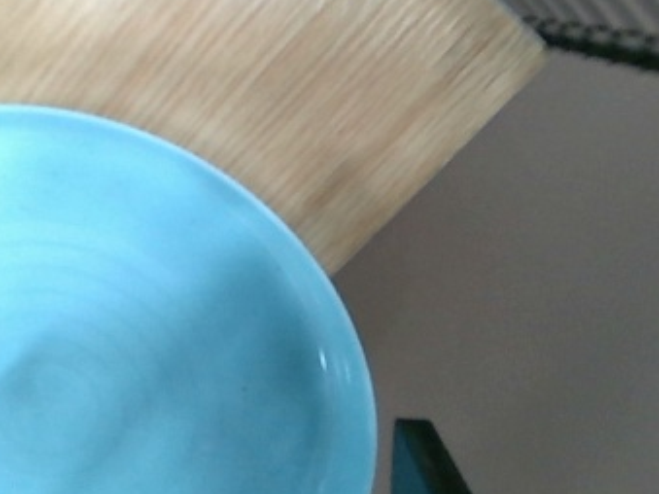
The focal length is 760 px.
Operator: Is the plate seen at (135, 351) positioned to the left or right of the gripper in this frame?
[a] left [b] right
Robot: a
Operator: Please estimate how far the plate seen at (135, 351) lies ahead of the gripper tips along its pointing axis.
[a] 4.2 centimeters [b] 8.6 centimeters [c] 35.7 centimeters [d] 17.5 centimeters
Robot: a
